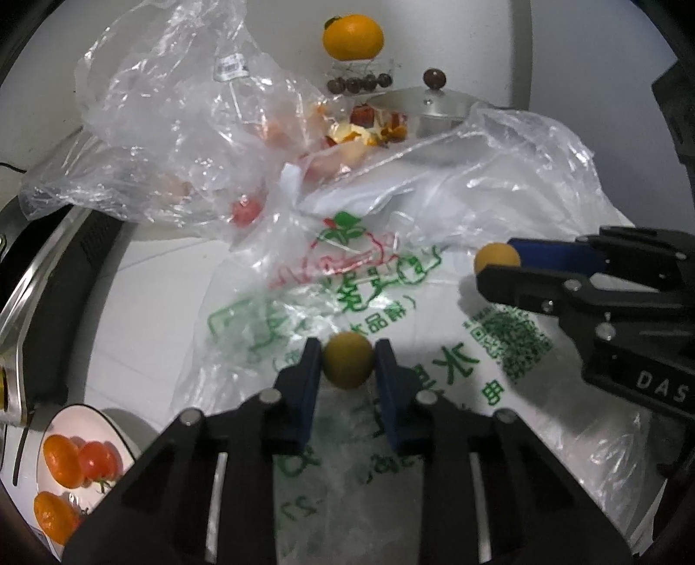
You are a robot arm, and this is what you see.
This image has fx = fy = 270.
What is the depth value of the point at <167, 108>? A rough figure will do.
The range from the camera to the point at <167, 108> is 14 cm.
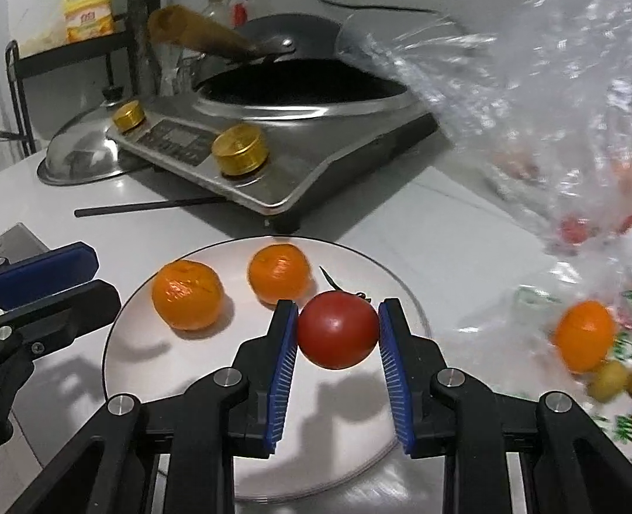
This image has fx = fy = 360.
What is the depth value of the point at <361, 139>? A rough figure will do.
The range from the camera to the point at <361, 139> is 27 cm.
